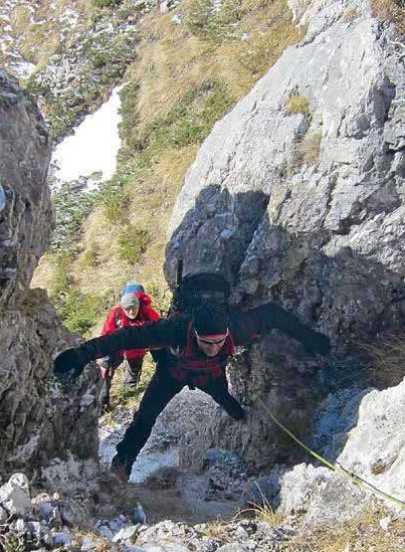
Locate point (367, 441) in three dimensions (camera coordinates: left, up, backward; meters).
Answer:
(-1.74, -1.75, -5.35)

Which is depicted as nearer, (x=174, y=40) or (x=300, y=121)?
(x=300, y=121)

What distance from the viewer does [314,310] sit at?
7.16 metres

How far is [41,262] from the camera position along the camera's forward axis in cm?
1445

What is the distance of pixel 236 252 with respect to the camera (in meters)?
7.79

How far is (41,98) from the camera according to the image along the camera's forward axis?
18.3m

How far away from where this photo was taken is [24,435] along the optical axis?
18.0 feet

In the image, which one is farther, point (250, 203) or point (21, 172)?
point (250, 203)

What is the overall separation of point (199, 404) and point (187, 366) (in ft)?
8.39

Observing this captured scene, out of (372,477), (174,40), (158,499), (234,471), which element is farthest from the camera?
(174,40)

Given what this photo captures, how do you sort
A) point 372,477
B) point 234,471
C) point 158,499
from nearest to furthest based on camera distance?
point 372,477
point 158,499
point 234,471

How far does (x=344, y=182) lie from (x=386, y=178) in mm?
513

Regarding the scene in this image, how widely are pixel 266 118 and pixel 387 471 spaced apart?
17.2 feet

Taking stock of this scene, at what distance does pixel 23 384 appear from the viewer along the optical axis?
5.49 meters

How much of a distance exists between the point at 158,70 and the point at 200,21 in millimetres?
2212

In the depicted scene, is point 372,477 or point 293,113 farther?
point 293,113

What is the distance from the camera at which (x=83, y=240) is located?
1433 centimetres

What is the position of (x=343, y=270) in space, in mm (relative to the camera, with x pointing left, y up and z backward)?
(-1821, 46, -6850)

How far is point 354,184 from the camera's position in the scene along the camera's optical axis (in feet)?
21.5

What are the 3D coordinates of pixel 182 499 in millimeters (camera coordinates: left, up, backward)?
(252, -2794, -6293)

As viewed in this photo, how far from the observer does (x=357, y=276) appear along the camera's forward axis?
6.76 metres

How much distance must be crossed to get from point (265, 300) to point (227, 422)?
6.73 ft

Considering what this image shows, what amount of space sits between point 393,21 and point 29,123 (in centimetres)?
429
